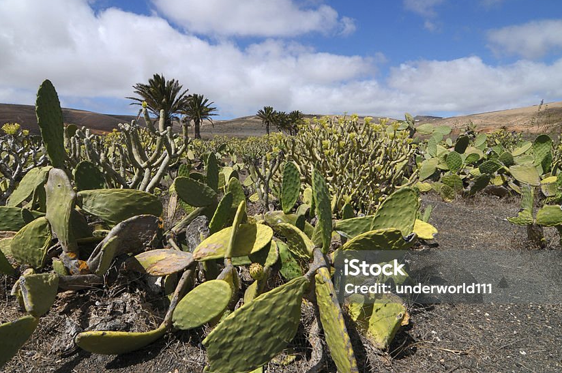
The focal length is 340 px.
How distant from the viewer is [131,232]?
2.17 meters

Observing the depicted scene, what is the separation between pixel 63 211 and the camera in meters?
2.18

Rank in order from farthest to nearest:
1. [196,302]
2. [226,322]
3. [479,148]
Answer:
[479,148]
[196,302]
[226,322]

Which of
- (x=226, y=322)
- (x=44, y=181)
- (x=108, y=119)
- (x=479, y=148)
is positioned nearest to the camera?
(x=226, y=322)

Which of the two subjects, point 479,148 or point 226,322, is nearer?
point 226,322

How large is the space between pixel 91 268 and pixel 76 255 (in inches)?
8.3

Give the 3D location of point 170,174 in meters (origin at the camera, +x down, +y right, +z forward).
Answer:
(-0.30, -2.73, 8.27)

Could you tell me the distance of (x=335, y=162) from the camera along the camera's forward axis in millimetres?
4257

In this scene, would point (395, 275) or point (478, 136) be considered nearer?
point (395, 275)

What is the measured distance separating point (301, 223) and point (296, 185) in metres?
0.53

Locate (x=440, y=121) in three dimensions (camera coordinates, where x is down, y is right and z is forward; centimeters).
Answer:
(-1019, 2515, 5544)

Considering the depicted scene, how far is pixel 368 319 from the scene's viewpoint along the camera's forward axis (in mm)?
2144

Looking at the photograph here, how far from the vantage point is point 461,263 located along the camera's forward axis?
3.37 meters

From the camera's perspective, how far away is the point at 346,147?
4.23 meters

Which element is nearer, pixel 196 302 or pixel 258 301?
pixel 258 301

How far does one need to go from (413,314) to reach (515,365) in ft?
2.09

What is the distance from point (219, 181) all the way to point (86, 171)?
134 cm

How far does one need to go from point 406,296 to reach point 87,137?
2.92 m

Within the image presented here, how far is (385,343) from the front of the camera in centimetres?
201

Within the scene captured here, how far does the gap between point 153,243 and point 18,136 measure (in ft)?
14.3

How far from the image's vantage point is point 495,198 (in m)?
6.34

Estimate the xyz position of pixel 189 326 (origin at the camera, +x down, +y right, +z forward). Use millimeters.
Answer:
(773, -505, 1810)

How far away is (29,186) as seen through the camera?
2917 mm
